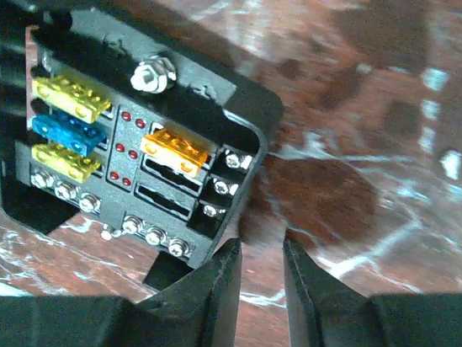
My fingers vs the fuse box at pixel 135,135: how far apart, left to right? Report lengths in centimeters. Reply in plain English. About 3.7 cm to the left, I think.
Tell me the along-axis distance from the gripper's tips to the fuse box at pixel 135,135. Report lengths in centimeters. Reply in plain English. 0.6 cm along the approach axis.
